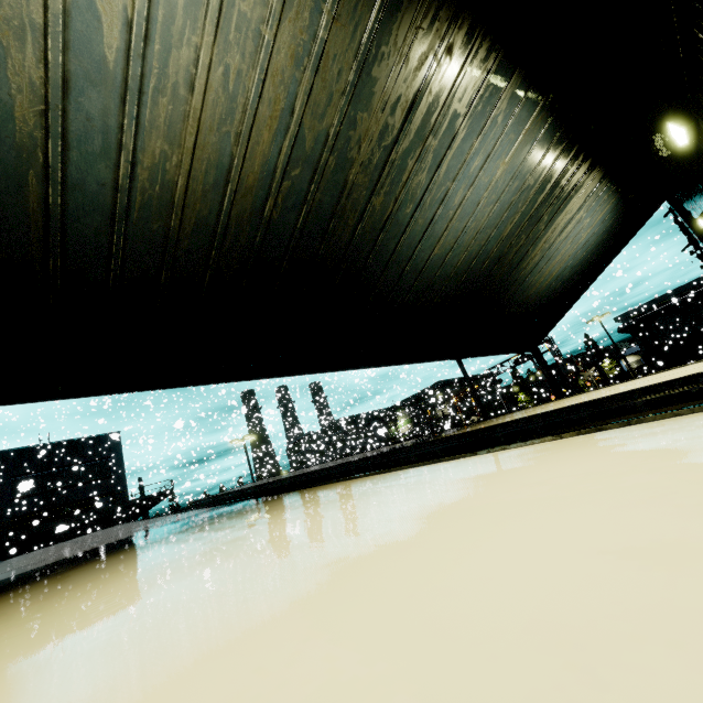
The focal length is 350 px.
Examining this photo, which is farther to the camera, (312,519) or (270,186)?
(270,186)

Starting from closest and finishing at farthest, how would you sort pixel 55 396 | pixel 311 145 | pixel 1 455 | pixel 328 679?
pixel 328 679, pixel 311 145, pixel 55 396, pixel 1 455

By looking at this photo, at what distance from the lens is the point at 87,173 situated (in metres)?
3.02

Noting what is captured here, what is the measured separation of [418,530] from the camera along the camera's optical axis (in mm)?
945

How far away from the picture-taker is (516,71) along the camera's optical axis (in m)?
4.76

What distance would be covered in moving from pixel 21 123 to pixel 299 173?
236 centimetres

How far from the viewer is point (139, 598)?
111 cm

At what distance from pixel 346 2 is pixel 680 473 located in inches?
170

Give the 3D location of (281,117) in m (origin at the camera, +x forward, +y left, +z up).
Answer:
(3.56, 0.71, 2.36)

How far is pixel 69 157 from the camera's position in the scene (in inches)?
114

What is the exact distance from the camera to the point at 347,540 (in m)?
1.06

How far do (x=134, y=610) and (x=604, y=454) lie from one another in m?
1.51

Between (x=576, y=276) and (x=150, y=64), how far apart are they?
40.2 feet

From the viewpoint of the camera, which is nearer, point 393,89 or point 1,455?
point 393,89

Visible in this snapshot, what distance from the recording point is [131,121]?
2.96m

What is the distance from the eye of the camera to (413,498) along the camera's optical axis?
54.6 inches

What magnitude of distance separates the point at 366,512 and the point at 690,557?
1064 millimetres

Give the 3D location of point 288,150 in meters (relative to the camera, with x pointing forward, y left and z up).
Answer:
(3.81, 0.68, 2.17)

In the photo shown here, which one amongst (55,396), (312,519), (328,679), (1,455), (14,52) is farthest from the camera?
(1,455)

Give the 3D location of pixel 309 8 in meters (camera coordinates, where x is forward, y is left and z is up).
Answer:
(3.11, 0.37, 3.02)

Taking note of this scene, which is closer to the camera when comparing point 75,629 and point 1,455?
point 75,629

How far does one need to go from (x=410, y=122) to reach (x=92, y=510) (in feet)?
120

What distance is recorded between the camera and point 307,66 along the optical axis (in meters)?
3.40
